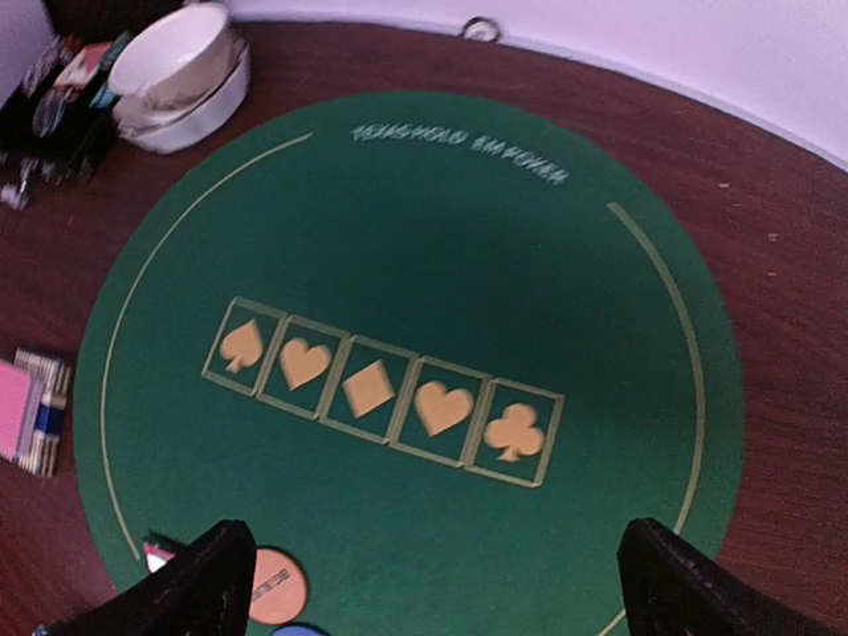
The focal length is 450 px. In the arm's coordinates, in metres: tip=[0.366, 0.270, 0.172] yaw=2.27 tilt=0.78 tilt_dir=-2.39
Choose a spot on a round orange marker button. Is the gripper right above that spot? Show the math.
Round orange marker button: pixel (278, 599)
Spot straight below the gripper: (454, 510)
Gap right in the image ≈ -0.106 m
Gap up in the image ≈ -0.061 m
Image right, in the arm's axes = (cos(yaw), sin(yaw)) = (cos(2.27), sin(2.27)) = (-0.644, 0.765)
Image up, in the arm's axes = (-sin(yaw), cos(yaw)) = (-0.765, -0.644)
Move = gap right * image right + gap up * image up = -0.106 * (-0.644, 0.765) + (-0.061) * (-0.765, -0.644) = (0.115, -0.042) m
Target = tip + move = (0.366, 0.270) + (0.115, -0.042) = (0.481, 0.228) m
Distance to move = sqrt(0.115^2 + (-0.042)^2) = 0.122 m
Lined up (within 0.02 m)? 0.122 >= 0.02, so no
